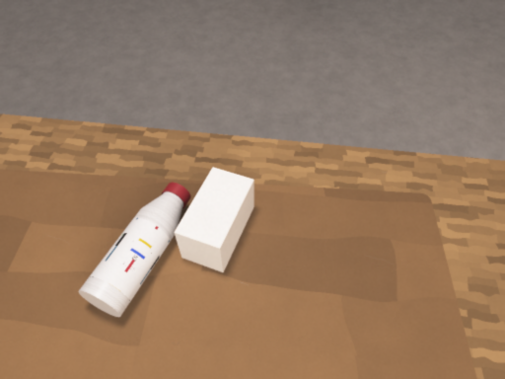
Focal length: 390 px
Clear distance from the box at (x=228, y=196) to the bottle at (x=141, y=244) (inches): 0.5 inches
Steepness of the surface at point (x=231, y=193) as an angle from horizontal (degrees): 0°
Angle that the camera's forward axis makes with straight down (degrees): 38°
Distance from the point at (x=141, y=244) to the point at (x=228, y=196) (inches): 3.8 inches
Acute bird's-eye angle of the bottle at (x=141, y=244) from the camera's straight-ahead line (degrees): 24°
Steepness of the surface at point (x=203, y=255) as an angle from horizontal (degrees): 90°
